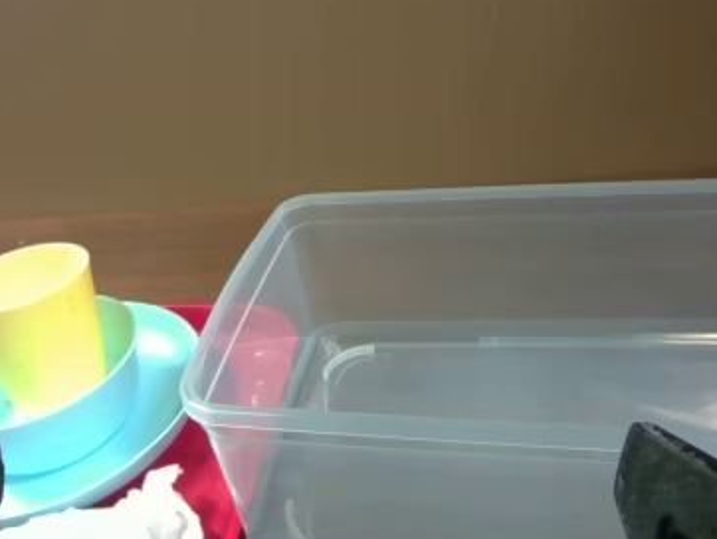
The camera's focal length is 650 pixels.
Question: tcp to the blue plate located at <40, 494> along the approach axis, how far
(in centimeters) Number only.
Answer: 16.2

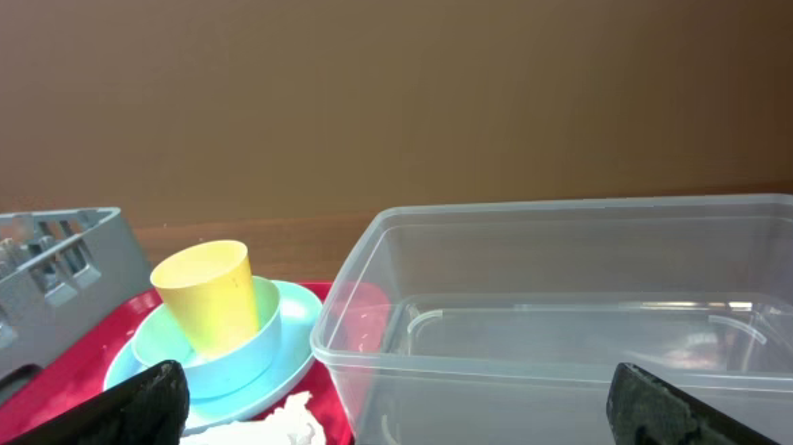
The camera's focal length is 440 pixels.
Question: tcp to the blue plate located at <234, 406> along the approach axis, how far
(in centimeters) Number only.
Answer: 16.4

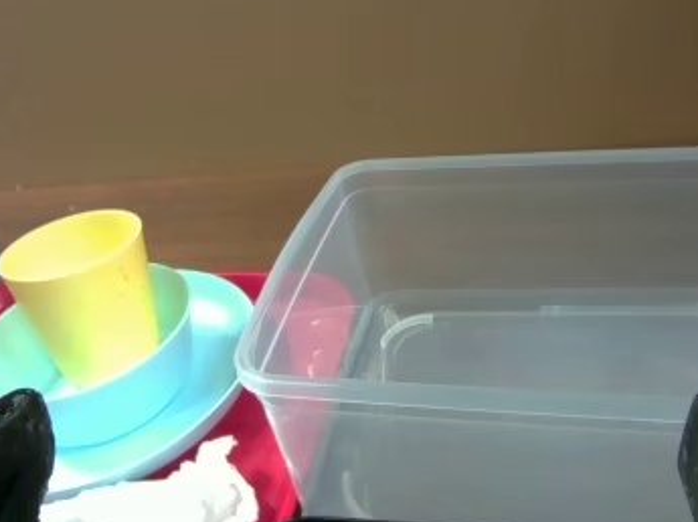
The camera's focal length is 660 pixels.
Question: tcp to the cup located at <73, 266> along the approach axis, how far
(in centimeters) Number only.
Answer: 23.5

